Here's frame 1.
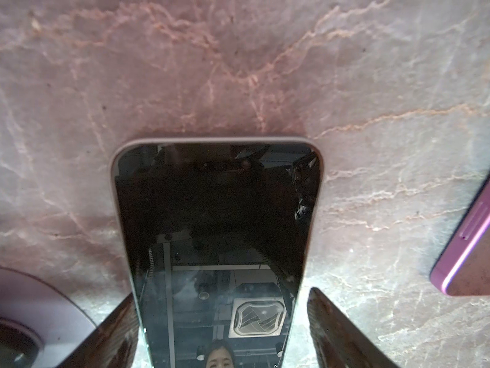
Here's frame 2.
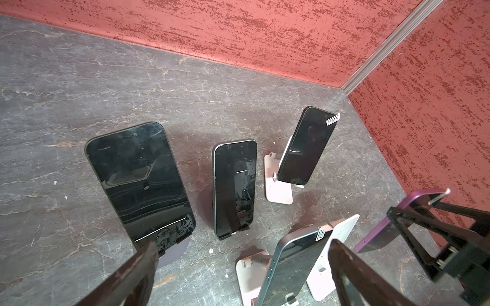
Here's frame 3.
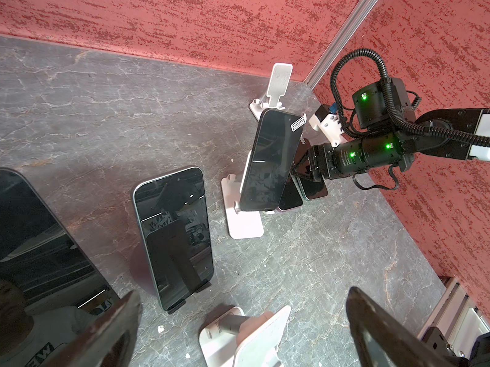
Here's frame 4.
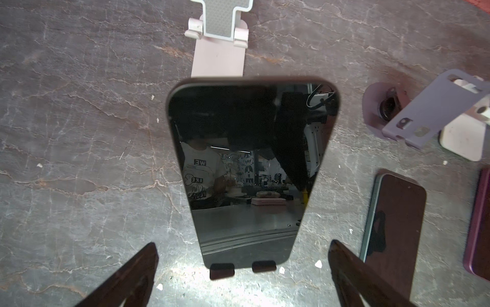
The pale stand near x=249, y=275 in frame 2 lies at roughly 286 mm from the camera.
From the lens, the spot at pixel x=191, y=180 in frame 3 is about 209 mm away.
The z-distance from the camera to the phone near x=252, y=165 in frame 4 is 84 mm.
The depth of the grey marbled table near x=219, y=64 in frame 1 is 64 mm.
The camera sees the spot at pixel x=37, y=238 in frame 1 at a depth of 71 mm.
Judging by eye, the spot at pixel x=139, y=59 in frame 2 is 443 mm from the camera.
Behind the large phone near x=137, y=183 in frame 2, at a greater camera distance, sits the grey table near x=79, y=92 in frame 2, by 160 mm.
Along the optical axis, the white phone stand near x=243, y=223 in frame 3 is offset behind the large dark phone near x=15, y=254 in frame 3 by 230 mm.
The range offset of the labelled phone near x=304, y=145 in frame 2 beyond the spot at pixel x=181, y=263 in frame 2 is 57 mm.
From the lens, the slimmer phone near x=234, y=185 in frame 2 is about 257 mm away.
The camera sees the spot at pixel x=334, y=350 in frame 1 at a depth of 80 mm.
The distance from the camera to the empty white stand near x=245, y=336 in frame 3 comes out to 177 mm.
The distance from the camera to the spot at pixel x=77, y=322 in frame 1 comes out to 89 mm.
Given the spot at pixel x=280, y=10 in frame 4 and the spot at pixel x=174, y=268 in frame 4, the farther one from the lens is the spot at pixel x=280, y=10 in frame 4.
